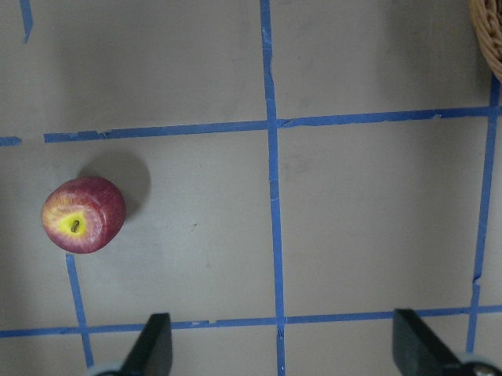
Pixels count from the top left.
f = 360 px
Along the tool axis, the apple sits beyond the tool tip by 19.4 centimeters.
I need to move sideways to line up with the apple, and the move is 17.5 centimeters left.
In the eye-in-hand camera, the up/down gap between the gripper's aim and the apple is 1.3 centimeters up.
